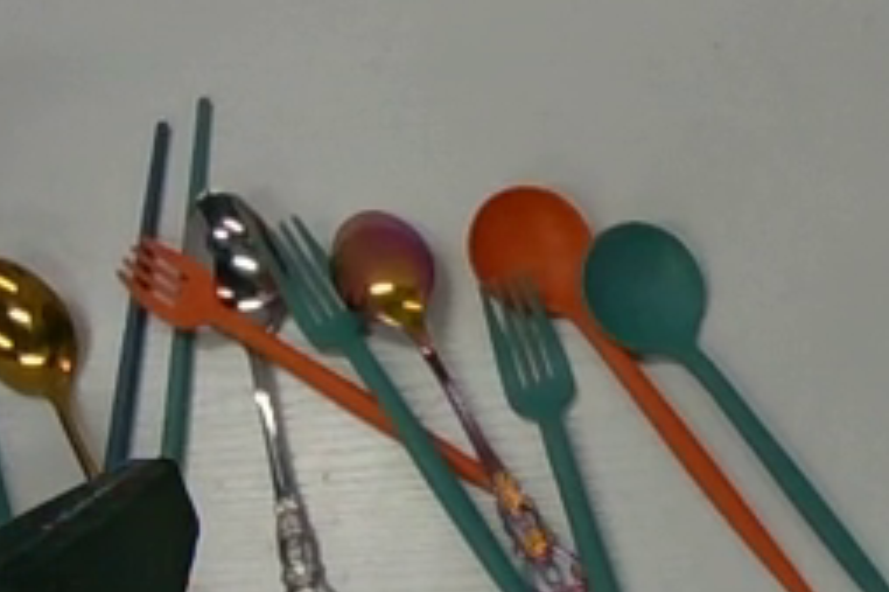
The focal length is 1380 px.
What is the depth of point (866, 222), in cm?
46.4
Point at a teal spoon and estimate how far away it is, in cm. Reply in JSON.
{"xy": [649, 285], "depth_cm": 45.7}
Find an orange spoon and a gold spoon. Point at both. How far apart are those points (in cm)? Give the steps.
Orange spoon: pixel (526, 239), depth: about 46.5 cm
Gold spoon: pixel (19, 320), depth: about 47.3 cm
Gap in the image plane: about 17.7 cm
Depth gap = 47.3 - 46.5 = 0.8 cm
Straight-line distance = sqrt(gap in the image plane^2 + depth gap^2) = sqrt(17.7^2 + 0.8^2) = 17.7 cm
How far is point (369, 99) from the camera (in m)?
0.508
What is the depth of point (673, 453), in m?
0.441
